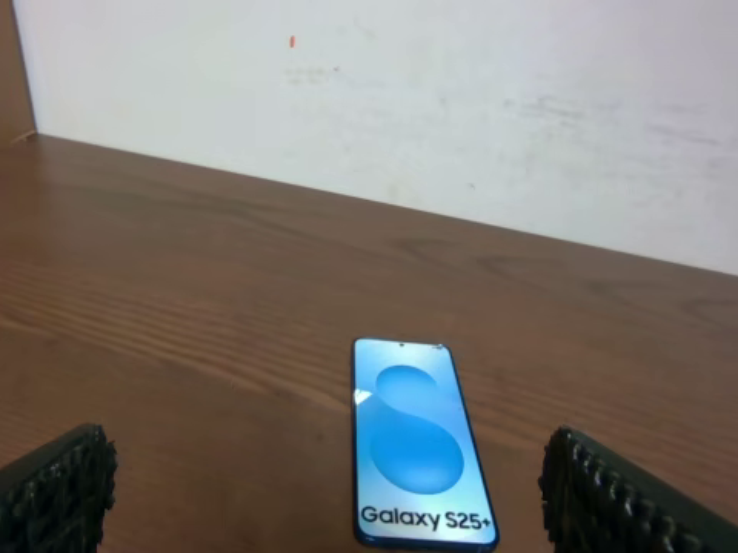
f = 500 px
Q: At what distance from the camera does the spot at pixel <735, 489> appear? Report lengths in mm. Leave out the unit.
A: 325
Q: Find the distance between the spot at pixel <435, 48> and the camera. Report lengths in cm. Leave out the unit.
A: 52.9
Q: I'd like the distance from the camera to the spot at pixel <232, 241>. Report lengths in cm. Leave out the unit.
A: 48.2
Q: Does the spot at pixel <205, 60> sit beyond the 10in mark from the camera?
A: Yes
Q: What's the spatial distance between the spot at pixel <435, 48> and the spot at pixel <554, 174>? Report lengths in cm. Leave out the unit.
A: 19.2
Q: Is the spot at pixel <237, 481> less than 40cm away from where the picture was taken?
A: Yes
